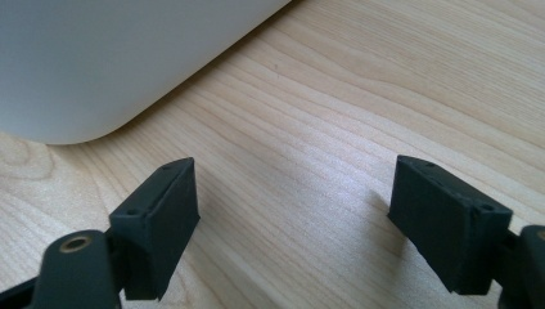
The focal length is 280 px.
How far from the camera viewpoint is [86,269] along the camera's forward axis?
0.050 meters

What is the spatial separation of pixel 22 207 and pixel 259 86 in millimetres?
108

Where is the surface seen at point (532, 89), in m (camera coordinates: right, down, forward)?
(0.130, -0.032, 0.139)

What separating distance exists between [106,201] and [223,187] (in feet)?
0.148

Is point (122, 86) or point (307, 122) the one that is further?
point (307, 122)

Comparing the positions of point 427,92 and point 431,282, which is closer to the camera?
point 431,282

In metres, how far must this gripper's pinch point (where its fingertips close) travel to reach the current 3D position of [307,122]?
0.026

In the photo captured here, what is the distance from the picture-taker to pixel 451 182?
71 mm

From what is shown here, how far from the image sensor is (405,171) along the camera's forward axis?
8.2 centimetres

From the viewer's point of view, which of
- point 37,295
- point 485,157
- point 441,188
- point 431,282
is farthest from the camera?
point 485,157

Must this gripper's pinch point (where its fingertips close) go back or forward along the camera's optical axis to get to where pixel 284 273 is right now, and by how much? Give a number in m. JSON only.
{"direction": "back", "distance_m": 0.017}

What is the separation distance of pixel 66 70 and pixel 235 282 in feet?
0.278

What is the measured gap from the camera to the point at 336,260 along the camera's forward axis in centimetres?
9.8

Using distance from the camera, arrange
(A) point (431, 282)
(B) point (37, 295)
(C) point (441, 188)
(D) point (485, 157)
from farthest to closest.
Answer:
(D) point (485, 157) → (A) point (431, 282) → (C) point (441, 188) → (B) point (37, 295)

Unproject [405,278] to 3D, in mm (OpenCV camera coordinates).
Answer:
(46, 43, 95)

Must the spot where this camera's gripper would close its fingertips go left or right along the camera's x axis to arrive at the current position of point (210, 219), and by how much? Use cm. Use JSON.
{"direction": "left", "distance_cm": 3.2}

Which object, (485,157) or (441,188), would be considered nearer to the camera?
(441,188)

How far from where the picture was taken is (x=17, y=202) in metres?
0.106

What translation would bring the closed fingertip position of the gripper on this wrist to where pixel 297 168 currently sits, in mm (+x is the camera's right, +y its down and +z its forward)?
(2, -1, 3)

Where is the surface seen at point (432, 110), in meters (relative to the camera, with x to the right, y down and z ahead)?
(0.076, -0.021, 0.131)

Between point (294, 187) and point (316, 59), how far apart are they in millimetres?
73

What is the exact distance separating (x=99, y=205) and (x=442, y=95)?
15.9 cm

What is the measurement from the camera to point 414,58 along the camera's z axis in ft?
0.486

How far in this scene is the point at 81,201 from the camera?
0.351 feet

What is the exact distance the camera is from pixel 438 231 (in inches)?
2.73

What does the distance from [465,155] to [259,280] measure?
0.331ft

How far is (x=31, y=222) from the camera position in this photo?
0.103 m
